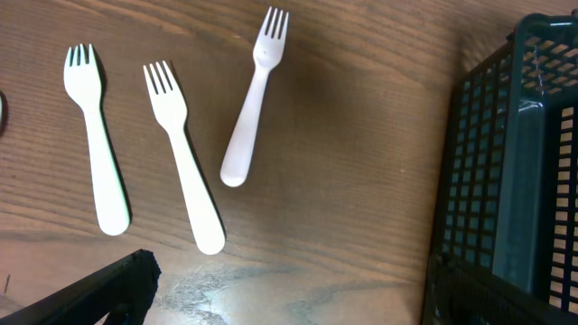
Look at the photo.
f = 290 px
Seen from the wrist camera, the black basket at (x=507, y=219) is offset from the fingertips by 13.9cm to the right.
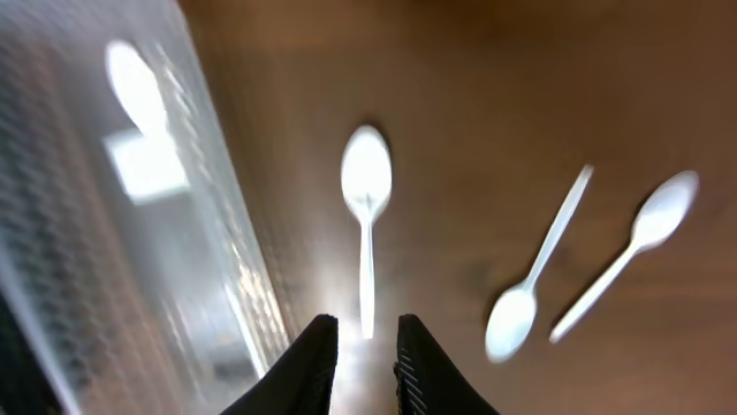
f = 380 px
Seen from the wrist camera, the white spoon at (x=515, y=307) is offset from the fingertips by 12.2cm to the right.
